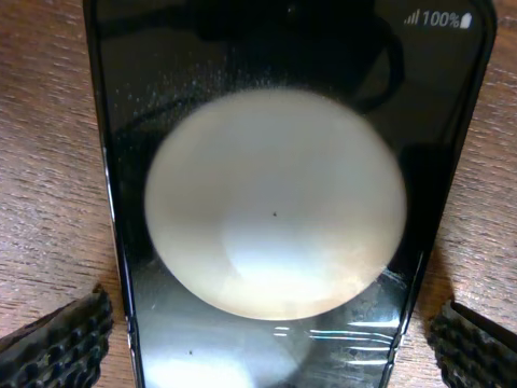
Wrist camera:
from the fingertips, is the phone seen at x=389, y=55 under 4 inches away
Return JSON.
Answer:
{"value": true}
